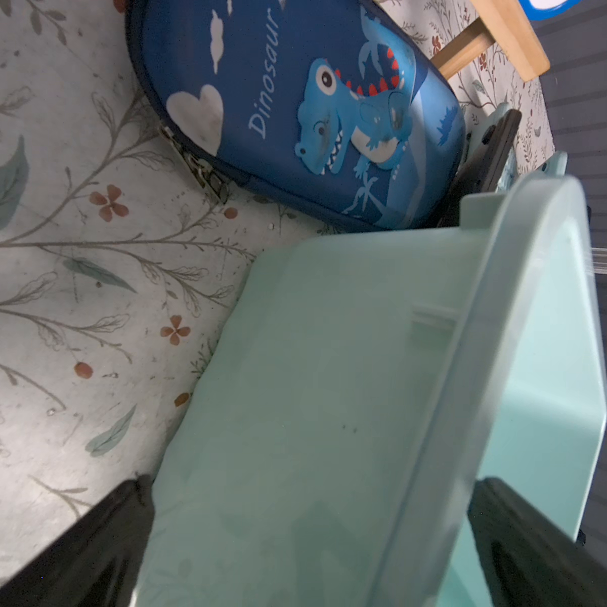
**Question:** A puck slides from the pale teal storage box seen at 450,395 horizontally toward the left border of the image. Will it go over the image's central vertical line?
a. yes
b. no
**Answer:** a

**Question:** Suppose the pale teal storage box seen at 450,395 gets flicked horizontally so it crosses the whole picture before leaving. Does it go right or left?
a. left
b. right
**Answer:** a

